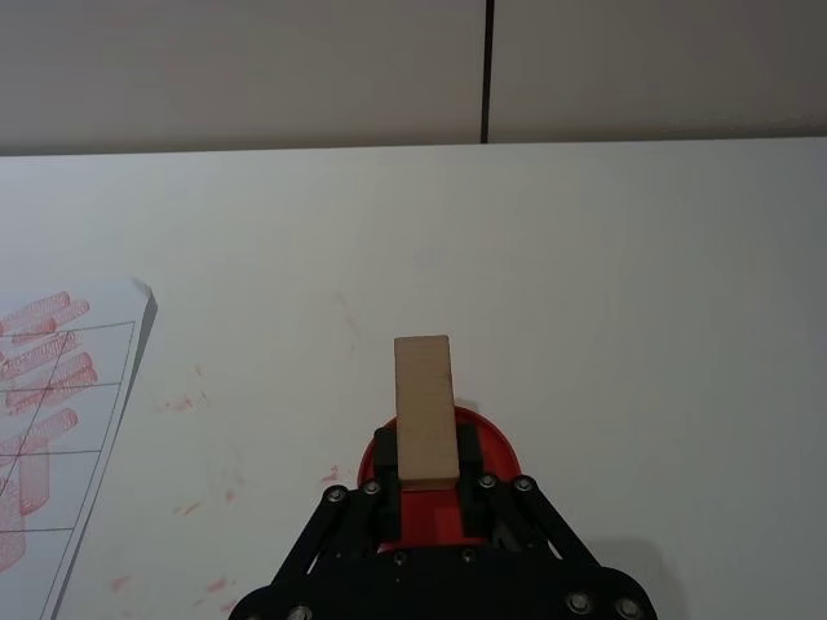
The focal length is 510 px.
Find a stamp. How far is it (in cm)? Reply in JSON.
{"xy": [425, 407], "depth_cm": 16.3}
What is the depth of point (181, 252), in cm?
29.1
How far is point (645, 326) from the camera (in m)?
0.242
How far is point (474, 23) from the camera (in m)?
0.258
